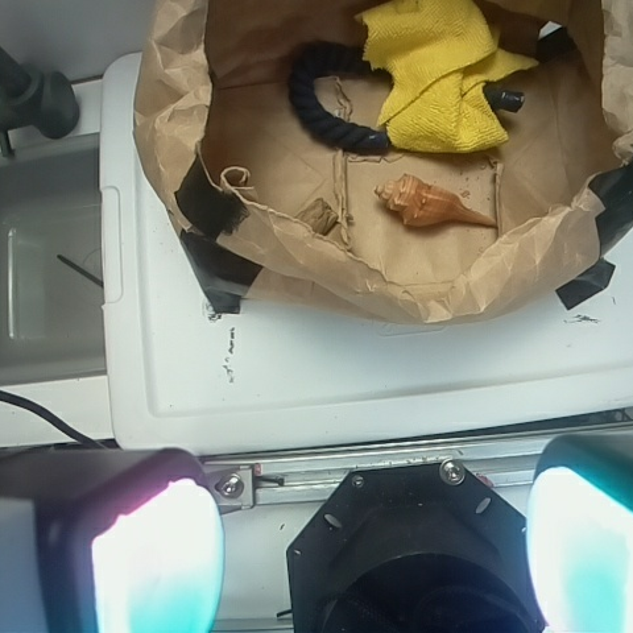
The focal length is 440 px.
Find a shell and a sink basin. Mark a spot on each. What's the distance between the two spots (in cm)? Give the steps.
Shell: pixel (431, 202), depth ≈ 26.4 cm
Sink basin: pixel (36, 264), depth ≈ 37.2 cm
Difference across the image ≈ 33.3 cm
Depth difference = 37.2 - 26.4 = 10.8 cm
Distance = √(difference across the image² + depth difference²) = √(33.3² + 10.8²) = 35.0 cm
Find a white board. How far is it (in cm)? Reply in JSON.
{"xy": [420, 369], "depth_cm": 27.9}
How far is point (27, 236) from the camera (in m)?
0.375
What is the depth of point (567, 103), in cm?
28.3
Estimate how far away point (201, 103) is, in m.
0.188
